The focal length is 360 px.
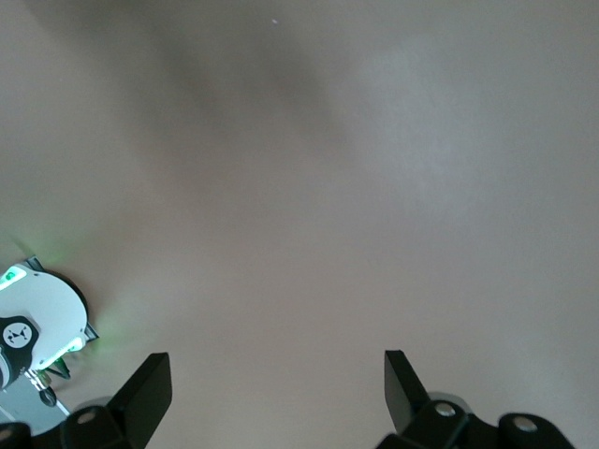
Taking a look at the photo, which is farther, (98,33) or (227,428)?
(227,428)

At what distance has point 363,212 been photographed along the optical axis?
501mm

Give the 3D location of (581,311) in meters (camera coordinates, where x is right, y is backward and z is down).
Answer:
(0.392, -0.502, 0.119)

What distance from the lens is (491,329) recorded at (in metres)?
0.534

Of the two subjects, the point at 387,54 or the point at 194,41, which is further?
the point at 194,41

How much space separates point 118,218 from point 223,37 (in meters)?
0.316

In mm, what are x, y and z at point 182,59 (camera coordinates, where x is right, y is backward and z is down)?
(-153, -465, -215)

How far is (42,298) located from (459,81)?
0.701m

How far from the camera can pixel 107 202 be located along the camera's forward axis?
0.560 m

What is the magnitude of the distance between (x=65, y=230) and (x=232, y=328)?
31.9 centimetres

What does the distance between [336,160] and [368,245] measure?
130 millimetres

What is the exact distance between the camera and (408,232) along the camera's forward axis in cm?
50.0

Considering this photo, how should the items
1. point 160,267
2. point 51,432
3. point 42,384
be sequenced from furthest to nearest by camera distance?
point 42,384 → point 160,267 → point 51,432

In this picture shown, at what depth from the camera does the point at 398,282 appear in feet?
1.742

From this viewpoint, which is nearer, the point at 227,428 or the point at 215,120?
the point at 215,120

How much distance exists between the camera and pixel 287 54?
17.46 inches

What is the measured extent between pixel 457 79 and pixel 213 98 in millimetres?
304

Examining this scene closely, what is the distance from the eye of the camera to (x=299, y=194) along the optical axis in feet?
1.659

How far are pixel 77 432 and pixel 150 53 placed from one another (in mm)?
486

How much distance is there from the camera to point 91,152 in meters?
0.534

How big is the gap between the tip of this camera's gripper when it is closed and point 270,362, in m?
0.493

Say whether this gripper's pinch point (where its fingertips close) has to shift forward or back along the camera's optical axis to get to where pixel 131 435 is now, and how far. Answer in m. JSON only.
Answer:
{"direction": "back", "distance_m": 0.047}

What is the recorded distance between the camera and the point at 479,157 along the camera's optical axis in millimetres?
451

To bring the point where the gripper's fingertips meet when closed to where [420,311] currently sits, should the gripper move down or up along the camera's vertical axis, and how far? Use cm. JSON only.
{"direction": "down", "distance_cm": 6.8}

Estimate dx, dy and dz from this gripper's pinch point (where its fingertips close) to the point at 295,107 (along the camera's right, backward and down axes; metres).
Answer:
(0.003, -0.301, -0.213)

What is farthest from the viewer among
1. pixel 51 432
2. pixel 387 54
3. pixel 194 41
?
pixel 194 41

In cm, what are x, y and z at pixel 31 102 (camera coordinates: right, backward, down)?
(-39.1, -51.9, -17.9)
